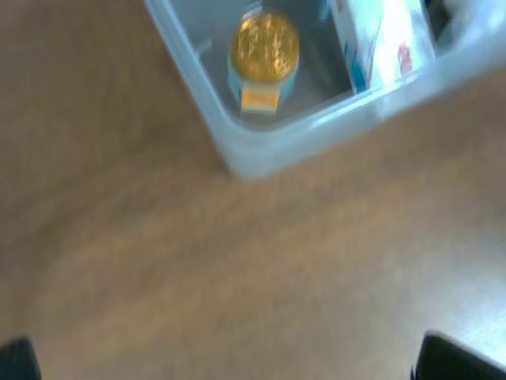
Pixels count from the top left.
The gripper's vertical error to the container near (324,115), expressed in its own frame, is 3.6cm up.
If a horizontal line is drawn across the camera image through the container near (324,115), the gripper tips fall below it.
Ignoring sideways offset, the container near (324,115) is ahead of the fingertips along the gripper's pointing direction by 10.9cm.
